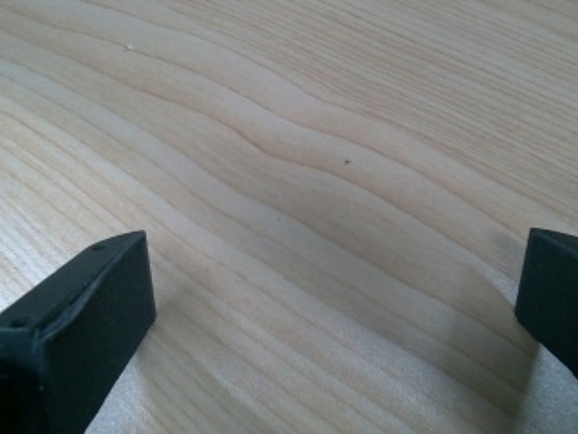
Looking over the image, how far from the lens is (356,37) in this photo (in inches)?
6.23

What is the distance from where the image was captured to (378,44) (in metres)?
0.156

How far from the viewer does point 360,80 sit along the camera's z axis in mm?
146

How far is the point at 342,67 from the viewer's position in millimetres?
150

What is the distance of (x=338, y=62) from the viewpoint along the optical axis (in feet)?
0.496

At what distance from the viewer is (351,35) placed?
0.159 meters
